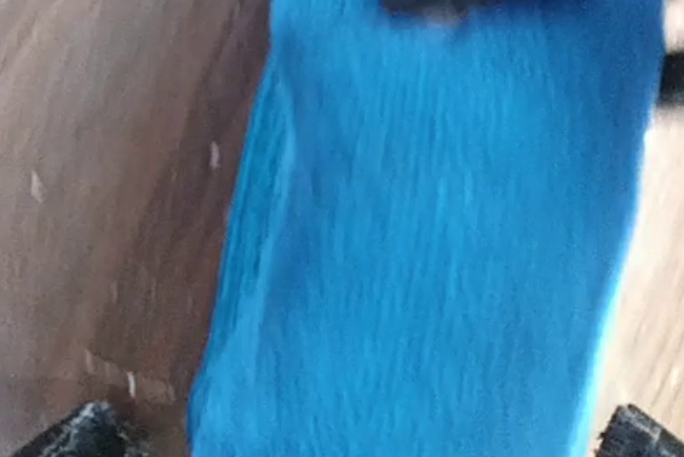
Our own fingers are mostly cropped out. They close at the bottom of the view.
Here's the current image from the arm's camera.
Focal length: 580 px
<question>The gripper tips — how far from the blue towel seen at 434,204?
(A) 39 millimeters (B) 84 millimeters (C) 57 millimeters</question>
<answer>(C)</answer>
